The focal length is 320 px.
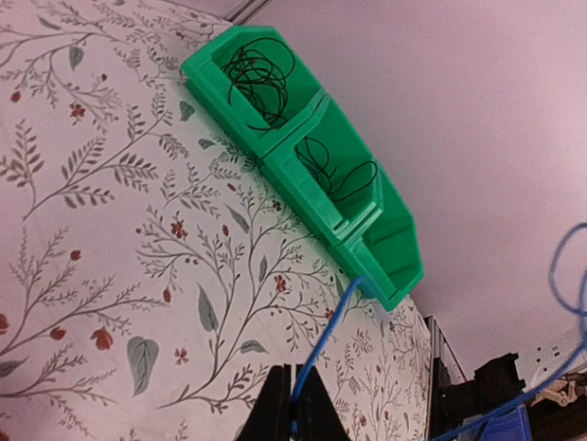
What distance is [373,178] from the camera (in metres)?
0.378

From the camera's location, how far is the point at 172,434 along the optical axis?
0.140m

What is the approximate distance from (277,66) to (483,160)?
382mm

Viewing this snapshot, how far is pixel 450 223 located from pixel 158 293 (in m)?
0.529

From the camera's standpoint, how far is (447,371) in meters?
0.523

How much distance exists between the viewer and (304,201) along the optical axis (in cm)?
32.1

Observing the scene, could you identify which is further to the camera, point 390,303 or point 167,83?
point 390,303

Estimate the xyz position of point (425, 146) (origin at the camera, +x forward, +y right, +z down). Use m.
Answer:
(0.526, 0.233, -0.129)

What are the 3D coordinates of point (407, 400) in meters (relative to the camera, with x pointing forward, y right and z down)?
(0.368, 0.152, 0.241)

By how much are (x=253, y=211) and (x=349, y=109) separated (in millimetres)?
346

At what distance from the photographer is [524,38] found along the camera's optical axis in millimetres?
394

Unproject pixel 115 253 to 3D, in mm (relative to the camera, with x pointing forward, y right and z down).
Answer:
(168, -104, 20)

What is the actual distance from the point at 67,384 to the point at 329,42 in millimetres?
596

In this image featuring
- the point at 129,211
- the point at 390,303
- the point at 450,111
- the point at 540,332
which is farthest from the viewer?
the point at 540,332

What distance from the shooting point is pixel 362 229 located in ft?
1.123

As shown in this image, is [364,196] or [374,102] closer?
[364,196]

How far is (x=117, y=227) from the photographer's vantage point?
0.177 metres

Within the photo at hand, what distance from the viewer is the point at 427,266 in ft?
1.962

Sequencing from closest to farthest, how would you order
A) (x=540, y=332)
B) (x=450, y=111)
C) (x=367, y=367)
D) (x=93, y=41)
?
1. (x=93, y=41)
2. (x=367, y=367)
3. (x=450, y=111)
4. (x=540, y=332)

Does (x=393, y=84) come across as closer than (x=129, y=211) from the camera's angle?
No

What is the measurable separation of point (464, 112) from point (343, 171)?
0.820ft

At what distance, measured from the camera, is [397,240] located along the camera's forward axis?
463mm

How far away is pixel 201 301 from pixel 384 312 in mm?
310
